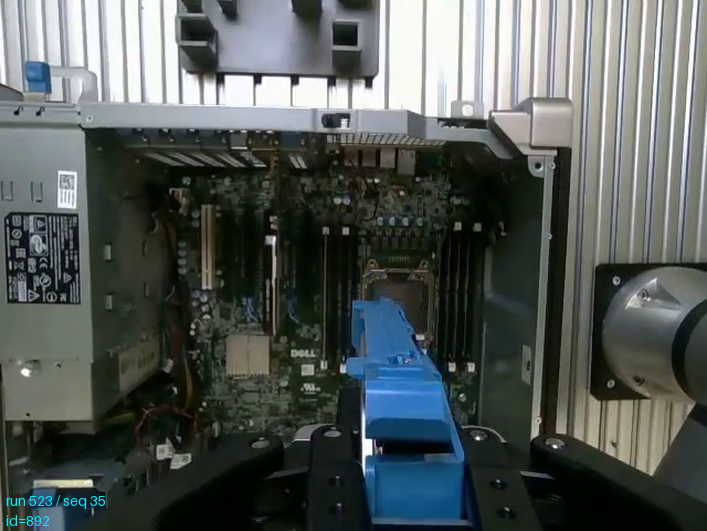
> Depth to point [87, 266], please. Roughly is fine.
31 centimetres
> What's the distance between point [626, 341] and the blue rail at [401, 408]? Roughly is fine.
48 centimetres
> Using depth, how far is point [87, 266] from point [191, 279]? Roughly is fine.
15 centimetres
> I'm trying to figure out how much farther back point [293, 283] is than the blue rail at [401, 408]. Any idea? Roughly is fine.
36 centimetres
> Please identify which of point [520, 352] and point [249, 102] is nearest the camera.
Point [520, 352]
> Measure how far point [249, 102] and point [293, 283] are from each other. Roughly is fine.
20 centimetres
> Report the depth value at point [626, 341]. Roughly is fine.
48 centimetres
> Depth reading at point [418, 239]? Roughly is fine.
47 centimetres
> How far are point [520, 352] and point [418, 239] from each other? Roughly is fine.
16 centimetres
